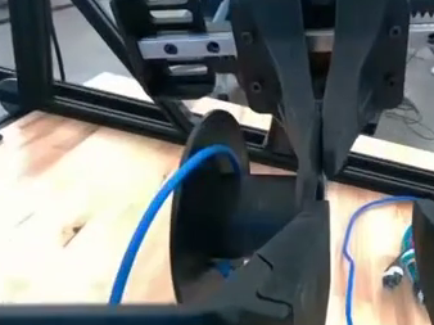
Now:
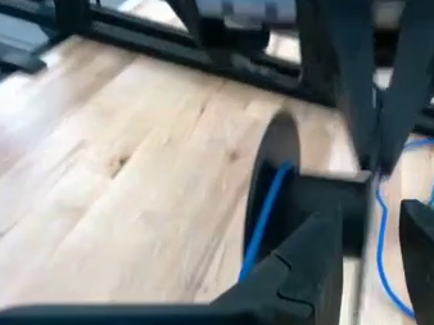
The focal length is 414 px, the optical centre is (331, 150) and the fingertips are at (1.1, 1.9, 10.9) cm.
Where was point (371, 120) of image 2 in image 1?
[312, 126]
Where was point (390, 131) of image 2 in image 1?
[330, 130]
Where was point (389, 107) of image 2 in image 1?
[327, 109]
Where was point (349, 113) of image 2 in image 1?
[296, 132]
